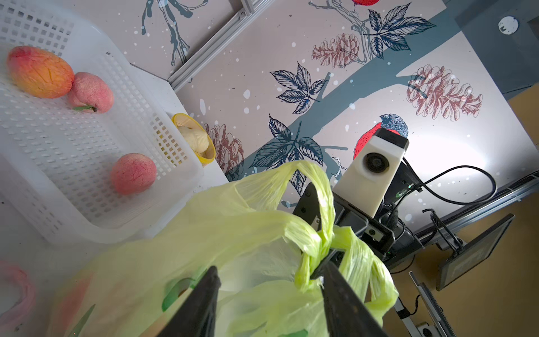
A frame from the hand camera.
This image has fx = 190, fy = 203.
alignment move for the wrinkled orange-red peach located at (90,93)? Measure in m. Left: 0.308 m, up: 0.044 m
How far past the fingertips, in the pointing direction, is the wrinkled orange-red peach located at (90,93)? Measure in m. Approximately 0.283 m
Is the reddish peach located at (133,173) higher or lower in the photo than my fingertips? Higher
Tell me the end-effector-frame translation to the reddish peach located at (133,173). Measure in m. Left: 0.226 m, down: 0.068 m, forward: 0.215 m
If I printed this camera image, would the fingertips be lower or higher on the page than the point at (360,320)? Higher
